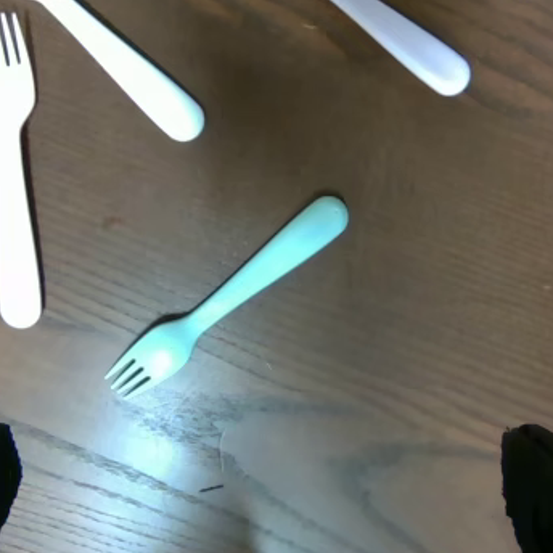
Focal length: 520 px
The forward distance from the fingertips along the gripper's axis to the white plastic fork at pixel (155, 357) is 15.6cm.
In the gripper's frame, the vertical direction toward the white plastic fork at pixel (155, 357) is down.
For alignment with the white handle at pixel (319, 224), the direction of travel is right.
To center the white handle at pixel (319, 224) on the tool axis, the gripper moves 3.6cm to the right and 3.0cm down.
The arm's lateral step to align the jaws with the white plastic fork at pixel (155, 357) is 5.1cm to the left.
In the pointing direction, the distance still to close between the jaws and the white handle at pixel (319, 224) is 19.1cm.
